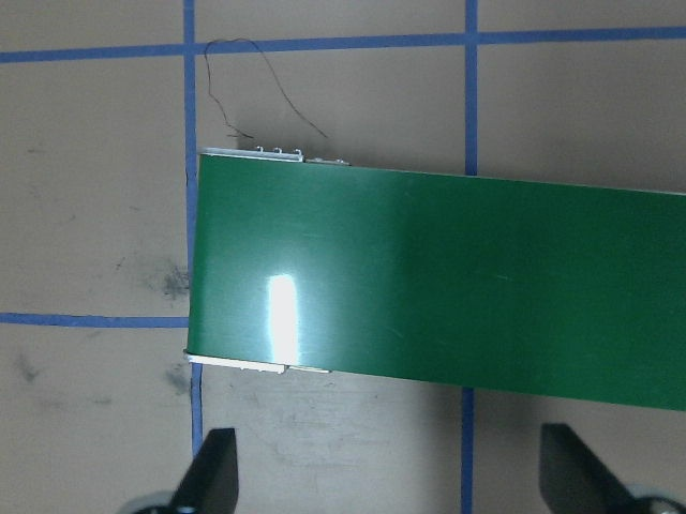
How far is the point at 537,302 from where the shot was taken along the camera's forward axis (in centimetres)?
35.0

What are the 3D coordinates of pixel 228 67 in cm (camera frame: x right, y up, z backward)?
(-10.4, 16.5, -43.4)

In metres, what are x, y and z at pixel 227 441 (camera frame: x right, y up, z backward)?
(-0.033, -0.051, -0.135)

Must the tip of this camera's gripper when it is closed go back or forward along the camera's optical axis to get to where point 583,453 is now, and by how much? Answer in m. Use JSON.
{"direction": "back", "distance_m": 0.036}

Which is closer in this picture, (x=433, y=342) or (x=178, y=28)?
(x=433, y=342)

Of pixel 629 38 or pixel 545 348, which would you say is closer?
pixel 545 348

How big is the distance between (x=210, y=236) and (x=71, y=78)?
0.222 meters

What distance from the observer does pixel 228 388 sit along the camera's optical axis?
45.0 centimetres

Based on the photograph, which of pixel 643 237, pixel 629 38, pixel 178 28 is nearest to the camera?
pixel 643 237

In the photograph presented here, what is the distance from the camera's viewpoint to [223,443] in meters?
0.133

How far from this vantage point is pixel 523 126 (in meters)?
0.412

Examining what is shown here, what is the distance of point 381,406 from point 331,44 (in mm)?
317

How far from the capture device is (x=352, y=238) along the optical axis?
1.188 ft

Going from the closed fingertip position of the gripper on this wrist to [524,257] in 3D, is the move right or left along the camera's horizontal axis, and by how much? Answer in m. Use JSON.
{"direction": "right", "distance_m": 0.113}

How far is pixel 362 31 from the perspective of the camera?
1.380ft

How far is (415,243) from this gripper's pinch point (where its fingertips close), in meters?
0.212

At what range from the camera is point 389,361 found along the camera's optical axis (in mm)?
360

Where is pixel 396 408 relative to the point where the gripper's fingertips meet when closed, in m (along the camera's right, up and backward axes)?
(0.031, -0.076, -0.276)

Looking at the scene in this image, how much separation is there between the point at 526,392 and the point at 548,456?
0.227 m

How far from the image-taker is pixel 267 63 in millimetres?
430

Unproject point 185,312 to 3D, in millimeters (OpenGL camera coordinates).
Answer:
(-147, -51, -450)

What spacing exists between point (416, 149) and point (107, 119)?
278 mm

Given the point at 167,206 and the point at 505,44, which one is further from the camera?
the point at 167,206

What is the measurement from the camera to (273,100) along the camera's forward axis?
0.431 m

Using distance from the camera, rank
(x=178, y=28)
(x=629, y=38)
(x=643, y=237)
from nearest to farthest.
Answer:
(x=643, y=237)
(x=629, y=38)
(x=178, y=28)

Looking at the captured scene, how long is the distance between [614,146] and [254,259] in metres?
0.305

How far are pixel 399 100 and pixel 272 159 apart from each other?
0.426 feet
